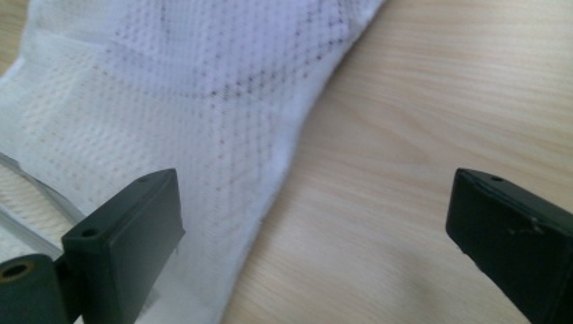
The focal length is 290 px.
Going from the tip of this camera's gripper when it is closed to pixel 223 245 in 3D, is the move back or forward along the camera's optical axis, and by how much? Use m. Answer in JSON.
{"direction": "forward", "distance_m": 0.028}

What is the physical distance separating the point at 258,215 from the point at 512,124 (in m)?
0.132

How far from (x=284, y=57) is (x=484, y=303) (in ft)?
0.473

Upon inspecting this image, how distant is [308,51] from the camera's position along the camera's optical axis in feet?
0.530

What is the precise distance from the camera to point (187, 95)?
175mm

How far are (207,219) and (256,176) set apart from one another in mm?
32

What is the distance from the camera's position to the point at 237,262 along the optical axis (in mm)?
136

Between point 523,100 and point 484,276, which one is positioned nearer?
point 484,276

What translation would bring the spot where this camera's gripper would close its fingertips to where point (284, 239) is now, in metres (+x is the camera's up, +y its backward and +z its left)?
(-0.030, -0.026, 0.010)

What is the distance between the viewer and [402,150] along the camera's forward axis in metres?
0.150

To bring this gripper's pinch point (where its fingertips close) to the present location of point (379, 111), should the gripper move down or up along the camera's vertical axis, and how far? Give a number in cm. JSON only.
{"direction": "up", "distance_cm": 3.5}

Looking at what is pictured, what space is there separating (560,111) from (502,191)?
102 mm

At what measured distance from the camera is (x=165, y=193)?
8.1 cm

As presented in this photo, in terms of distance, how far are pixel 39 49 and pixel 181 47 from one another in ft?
0.492

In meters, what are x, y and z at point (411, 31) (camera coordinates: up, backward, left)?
(0.079, -0.178, -0.076)

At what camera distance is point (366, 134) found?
159mm

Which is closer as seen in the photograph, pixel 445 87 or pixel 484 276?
pixel 484 276

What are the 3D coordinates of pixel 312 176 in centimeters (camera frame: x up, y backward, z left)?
(-0.7, -15.2, -1.4)

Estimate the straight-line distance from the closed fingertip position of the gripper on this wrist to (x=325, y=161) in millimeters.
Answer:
45

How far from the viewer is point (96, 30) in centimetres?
22.3

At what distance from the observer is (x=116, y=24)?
0.213 metres

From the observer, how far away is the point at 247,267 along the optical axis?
0.135 meters

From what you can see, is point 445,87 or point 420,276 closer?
point 420,276

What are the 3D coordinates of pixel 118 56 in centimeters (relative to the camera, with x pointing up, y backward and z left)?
(7.4, -20.3, 11.7)
